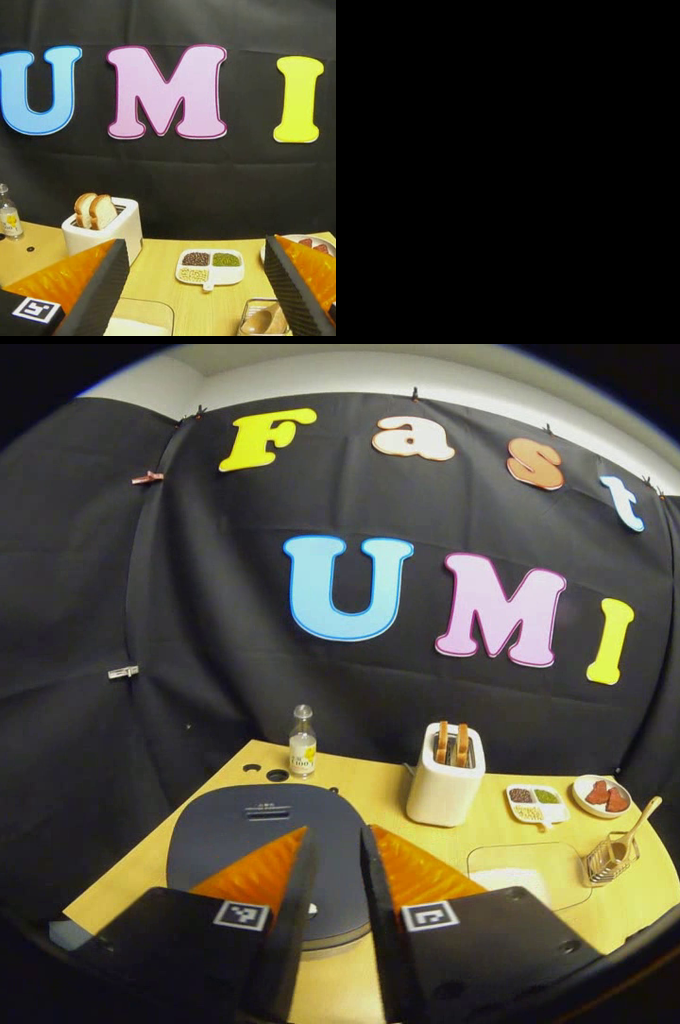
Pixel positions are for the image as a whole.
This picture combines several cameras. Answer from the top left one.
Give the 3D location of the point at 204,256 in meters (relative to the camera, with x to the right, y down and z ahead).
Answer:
(0.088, 0.265, 0.687)

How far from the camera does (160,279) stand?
61.3 cm

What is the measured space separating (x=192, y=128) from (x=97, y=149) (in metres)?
0.30

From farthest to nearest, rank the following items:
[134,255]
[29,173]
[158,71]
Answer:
[29,173], [158,71], [134,255]

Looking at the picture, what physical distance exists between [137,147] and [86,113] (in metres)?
0.20

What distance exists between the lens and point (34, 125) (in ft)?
2.68

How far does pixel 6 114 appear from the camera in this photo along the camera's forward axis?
795mm

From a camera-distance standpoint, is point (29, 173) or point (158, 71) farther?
point (29, 173)

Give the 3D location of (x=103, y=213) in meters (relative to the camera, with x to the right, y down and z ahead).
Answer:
(-0.143, 0.116, 0.598)

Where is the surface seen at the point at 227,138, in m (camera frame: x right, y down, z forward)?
(0.179, -0.098, 0.819)

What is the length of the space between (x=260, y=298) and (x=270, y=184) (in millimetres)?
455

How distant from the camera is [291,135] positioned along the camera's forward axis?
2.683 ft

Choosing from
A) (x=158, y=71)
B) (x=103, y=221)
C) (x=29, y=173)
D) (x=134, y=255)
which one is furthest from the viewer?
(x=29, y=173)

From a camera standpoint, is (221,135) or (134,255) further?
(221,135)

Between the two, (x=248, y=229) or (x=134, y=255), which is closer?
(x=134, y=255)

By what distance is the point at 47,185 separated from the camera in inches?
34.31

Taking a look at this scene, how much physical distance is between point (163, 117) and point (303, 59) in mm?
505

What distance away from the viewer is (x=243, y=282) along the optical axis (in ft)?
1.90

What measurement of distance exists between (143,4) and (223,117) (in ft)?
1.56

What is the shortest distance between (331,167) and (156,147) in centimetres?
59.9

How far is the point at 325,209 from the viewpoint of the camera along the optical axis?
0.89m

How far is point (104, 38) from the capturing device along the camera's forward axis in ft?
2.44

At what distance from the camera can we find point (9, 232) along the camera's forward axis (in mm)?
720
